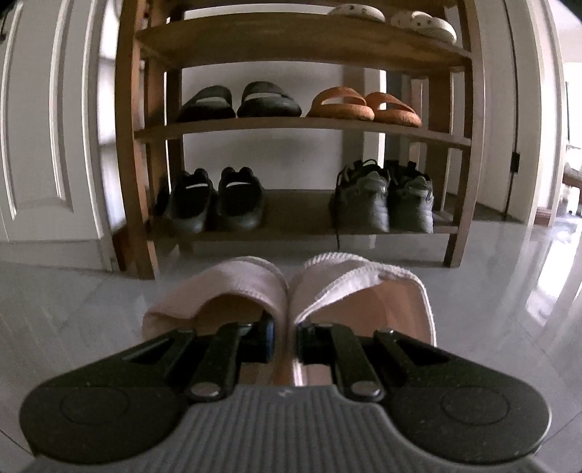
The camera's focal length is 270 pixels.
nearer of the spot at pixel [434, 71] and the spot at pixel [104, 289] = the spot at pixel [104, 289]
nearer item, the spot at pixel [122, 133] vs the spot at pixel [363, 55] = the spot at pixel [122, 133]
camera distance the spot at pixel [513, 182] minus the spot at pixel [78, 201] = 56cm
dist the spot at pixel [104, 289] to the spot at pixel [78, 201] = 18cm
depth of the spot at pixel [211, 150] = 80cm
